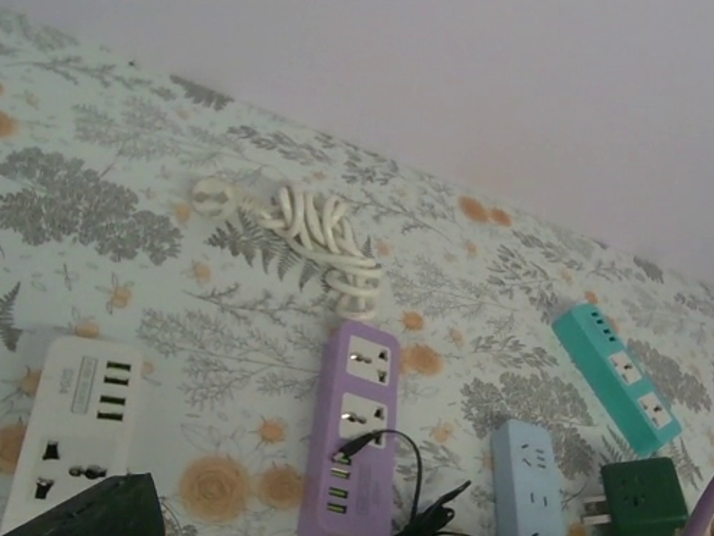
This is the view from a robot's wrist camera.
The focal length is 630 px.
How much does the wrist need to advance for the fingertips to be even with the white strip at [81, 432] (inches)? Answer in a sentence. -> Counting only the direction the gripper points, the white strip at [81, 432] is ahead of the jaw tips by 7 inches.
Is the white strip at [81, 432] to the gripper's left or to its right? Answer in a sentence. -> To grasp the white strip at [81, 432], the jaws have to slide left.
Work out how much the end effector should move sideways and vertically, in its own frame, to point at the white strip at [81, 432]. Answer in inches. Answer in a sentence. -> To center the white strip at [81, 432] on the tool axis, the gripper moves 7 inches left and 5 inches down.
